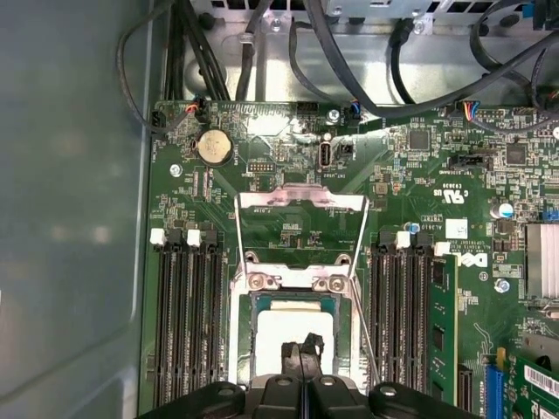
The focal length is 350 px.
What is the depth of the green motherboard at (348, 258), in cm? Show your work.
True span ≈ 23.2 cm
Edge pixels: (146, 256), (552, 262)
Span in the image = √((552 − 146)² + (262 − 256)²) = 406 px
Distance from the camera = focal length × true span / span in the image = 350 × 23.2 / 406 = 20.0 cm
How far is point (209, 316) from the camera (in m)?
0.203
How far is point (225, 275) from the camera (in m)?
0.204
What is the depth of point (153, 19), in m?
0.192
